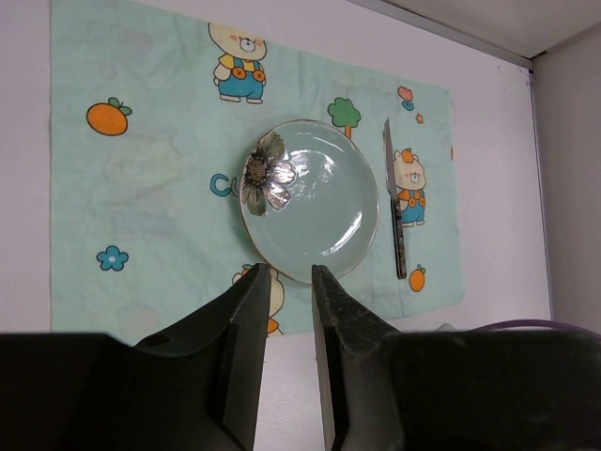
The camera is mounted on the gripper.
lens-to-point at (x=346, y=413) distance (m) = 0.062
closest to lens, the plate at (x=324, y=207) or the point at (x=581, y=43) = plate at (x=324, y=207)
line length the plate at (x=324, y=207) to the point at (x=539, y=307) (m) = 0.546
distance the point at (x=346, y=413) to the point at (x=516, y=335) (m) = 0.037
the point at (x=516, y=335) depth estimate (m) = 0.034
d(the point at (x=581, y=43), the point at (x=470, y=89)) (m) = 0.304
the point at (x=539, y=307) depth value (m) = 0.728
